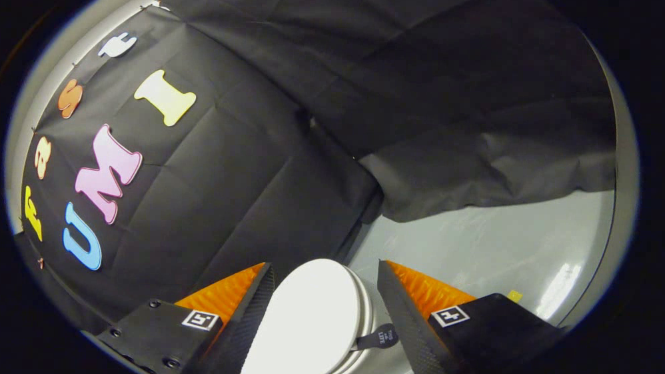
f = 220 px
The spot at pixel x=353, y=314 — depth?
(A) 52 centimetres
(B) 104 centimetres
(C) 26 centimetres
Answer: C
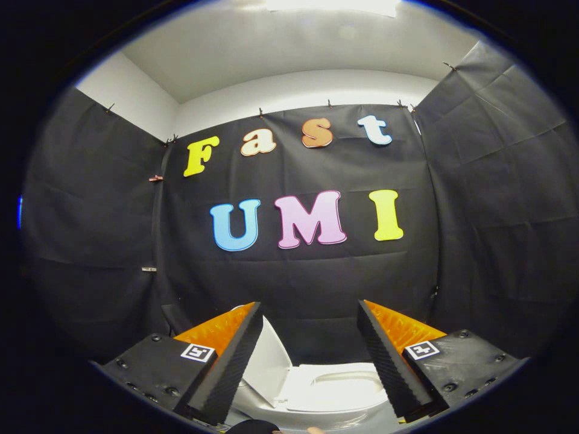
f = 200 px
The spot at pixel x=446, y=185 — depth?
(A) 84 centimetres
(B) 124 centimetres
Answer: A
